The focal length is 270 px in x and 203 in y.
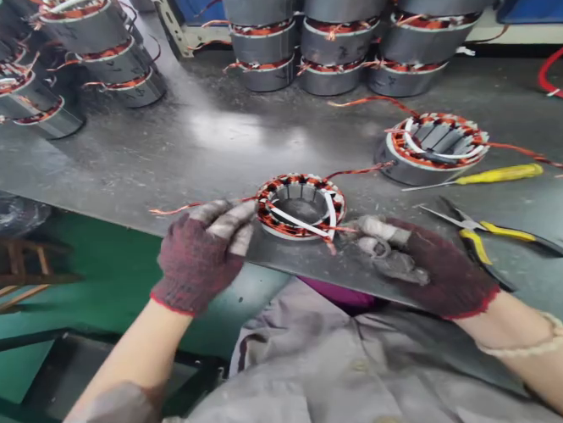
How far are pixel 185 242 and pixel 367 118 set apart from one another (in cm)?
43.4

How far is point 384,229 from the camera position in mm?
300

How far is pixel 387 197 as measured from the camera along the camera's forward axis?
0.43 metres

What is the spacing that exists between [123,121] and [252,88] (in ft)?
1.01

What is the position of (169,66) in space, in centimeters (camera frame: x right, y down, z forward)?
(-28.6, -49.2, 58.1)

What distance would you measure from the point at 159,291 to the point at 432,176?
435 mm

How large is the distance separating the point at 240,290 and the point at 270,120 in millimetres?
897

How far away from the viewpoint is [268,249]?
41.6 cm

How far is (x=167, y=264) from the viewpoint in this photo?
0.27 meters

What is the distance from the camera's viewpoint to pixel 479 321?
0.967 feet

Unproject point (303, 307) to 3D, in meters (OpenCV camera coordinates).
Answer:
(0.031, 0.212, 0.505)

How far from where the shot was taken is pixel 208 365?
0.92 meters

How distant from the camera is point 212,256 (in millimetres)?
258

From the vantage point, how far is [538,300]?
0.38 metres

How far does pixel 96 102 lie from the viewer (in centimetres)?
54.9

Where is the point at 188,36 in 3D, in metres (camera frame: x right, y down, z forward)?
(-0.221, -0.555, 0.534)
